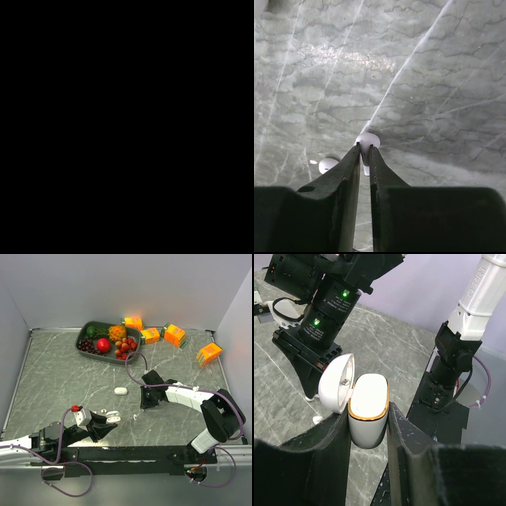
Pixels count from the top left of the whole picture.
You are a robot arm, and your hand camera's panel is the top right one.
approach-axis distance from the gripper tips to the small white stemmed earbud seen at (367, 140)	0.011 m
